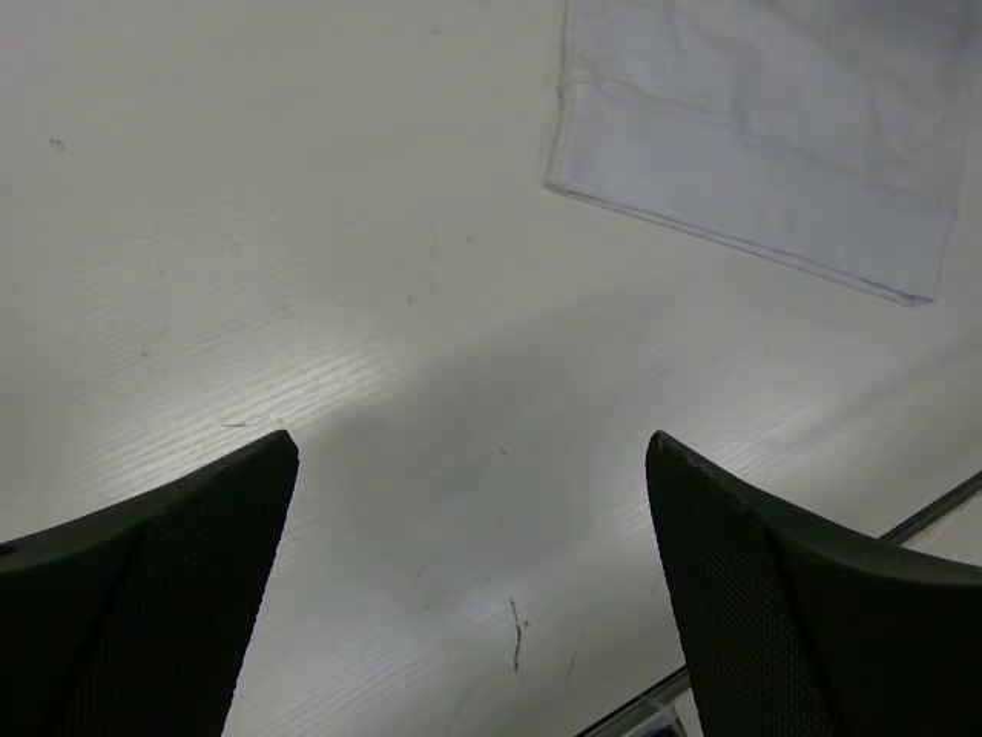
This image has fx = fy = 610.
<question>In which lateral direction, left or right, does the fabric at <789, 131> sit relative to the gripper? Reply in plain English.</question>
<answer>Relative to the gripper, the fabric at <789, 131> is on the right.</answer>
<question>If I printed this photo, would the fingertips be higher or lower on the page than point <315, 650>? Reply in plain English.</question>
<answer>The fingertips are higher in the photo.</answer>
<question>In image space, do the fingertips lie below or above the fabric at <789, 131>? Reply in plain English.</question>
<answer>In the shot, the fingertips are below the fabric at <789, 131>.</answer>
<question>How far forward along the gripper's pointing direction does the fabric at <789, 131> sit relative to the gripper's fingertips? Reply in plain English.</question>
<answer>The fingertips would draw even with the fabric at <789, 131> after a forward move of 30.9 cm.</answer>
